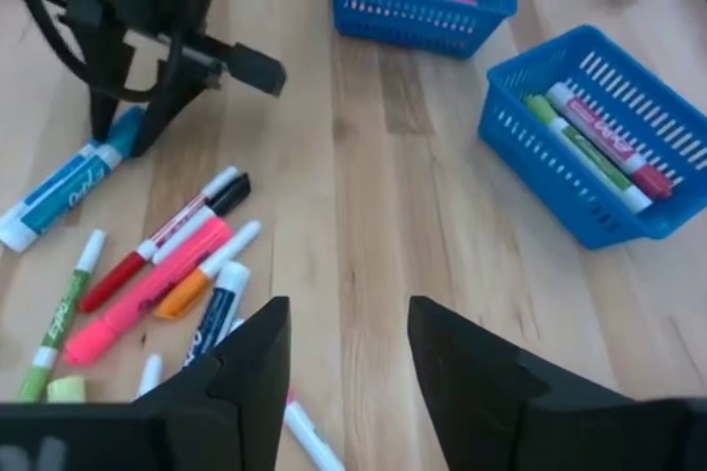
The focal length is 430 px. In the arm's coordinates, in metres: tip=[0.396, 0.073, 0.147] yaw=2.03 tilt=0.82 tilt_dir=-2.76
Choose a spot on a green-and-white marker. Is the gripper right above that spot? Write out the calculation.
Green-and-white marker: at (38, 374)
Where the gripper would land: (306, 387)
Gap right in the picture ≈ -0.150 m
Gap up in the picture ≈ 0.003 m
Picture right, in the arm's axes = (cos(yaw), sin(yaw)) = (cos(2.03), sin(2.03)) = (-0.443, 0.896)
Picture up, in the arm's axes = (-sin(yaw), cos(yaw)) = (-0.896, -0.443)
Move = gap right * picture right + gap up * picture up = -0.150 * (-0.443, 0.896) + 0.003 * (-0.896, -0.443) = (0.064, -0.136) m
Target = tip + move = (0.396, 0.073) + (0.064, -0.136) = (0.460, -0.063) m
Distance to move = sqrt(0.064^2 + (-0.136)^2) = 0.150 m
Lined up (within 0.02 m)? 0.150 >= 0.02, so no
